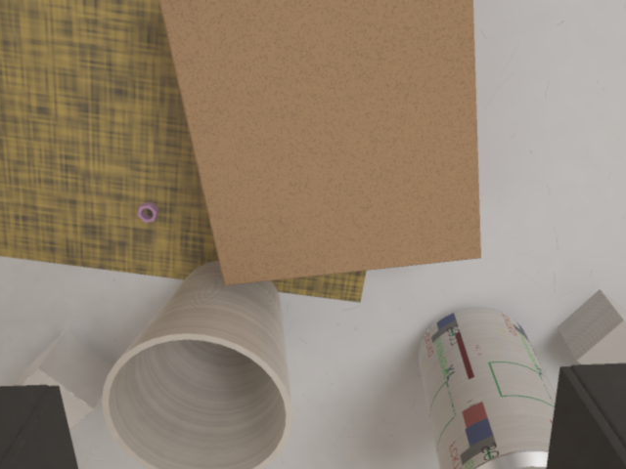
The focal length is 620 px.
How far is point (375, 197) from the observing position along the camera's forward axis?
0.904 feet

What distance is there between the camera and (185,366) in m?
0.350

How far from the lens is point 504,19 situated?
0.971ft

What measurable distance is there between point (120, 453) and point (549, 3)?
0.380 meters

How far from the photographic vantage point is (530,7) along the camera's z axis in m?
0.293

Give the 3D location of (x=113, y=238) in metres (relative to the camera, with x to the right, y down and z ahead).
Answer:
(-0.114, 0.003, 0.352)

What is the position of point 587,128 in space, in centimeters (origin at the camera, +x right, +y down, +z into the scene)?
(14.1, -5.5, 31.7)

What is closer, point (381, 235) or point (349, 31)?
point (349, 31)

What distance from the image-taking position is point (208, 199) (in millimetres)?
279

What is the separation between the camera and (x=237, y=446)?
12.28 inches

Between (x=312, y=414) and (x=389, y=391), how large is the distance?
53 mm

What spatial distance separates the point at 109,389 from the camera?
0.911ft

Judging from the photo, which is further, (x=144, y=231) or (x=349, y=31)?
(x=144, y=231)

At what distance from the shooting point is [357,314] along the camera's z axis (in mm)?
369

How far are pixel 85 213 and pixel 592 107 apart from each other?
276mm
